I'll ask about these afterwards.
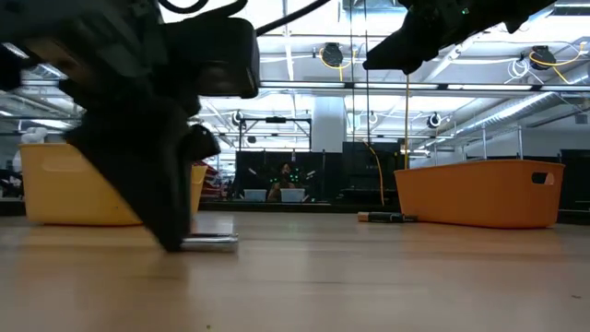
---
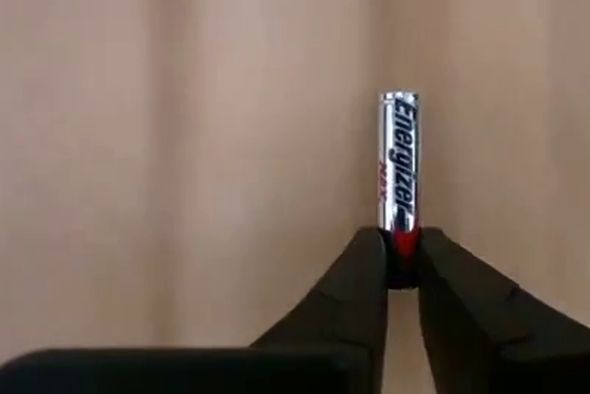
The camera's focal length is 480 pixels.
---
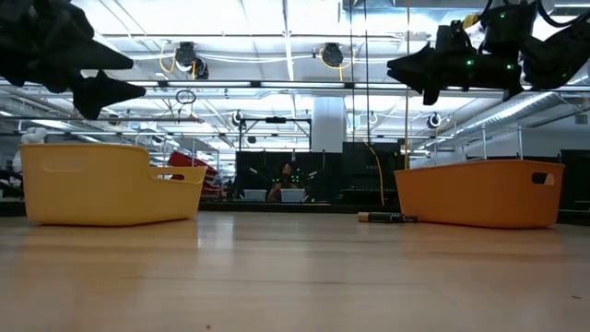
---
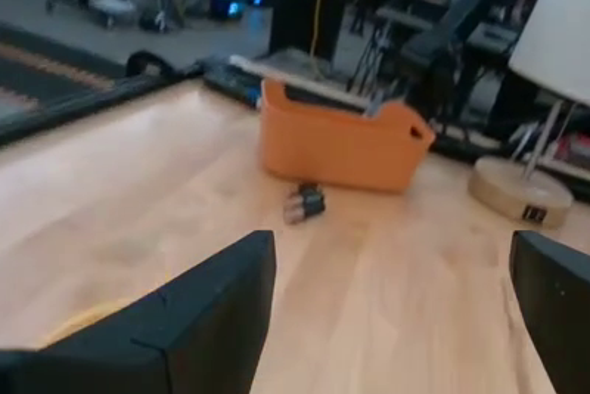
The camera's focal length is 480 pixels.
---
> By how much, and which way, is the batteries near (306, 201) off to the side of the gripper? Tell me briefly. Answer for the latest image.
Just about 63 millimetres to the left.
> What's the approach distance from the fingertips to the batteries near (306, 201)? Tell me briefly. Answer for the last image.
341 millimetres or so.
